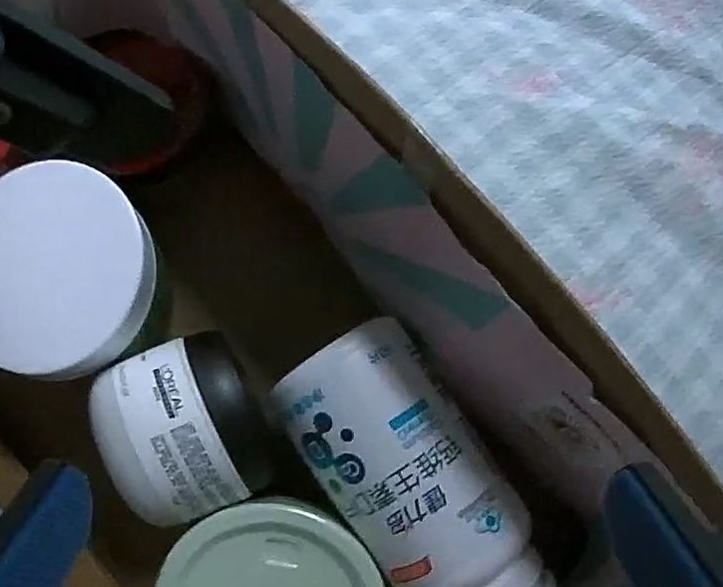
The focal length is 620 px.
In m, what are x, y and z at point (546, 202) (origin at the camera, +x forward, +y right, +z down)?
(0.237, 0.075, -0.036)

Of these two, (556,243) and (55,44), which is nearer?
(55,44)

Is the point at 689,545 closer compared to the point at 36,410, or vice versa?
the point at 689,545

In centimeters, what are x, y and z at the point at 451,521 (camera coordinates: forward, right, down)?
(15.8, 2.5, 6.2)

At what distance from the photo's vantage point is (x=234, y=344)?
21.1cm

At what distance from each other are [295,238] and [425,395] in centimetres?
8.1

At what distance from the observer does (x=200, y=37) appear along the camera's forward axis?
184mm

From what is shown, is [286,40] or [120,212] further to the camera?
[120,212]

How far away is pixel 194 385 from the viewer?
16.4 cm

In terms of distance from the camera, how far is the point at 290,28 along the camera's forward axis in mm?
142

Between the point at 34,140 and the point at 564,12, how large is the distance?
262mm

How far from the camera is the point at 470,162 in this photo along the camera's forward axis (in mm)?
239

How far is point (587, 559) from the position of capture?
0.19 meters

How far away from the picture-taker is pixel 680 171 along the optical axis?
0.807 feet

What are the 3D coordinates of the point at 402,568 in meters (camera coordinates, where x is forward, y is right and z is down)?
(0.160, 0.012, 0.077)

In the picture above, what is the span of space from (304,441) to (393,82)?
0.504 feet

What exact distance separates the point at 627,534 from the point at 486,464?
77 mm

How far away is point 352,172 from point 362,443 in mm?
73

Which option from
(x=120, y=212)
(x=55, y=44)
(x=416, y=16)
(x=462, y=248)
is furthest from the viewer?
(x=416, y=16)

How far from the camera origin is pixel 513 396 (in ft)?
0.55

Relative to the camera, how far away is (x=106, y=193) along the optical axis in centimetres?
17.0

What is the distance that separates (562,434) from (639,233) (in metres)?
0.12

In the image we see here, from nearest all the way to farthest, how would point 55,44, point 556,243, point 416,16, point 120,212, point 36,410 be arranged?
point 55,44, point 120,212, point 36,410, point 556,243, point 416,16
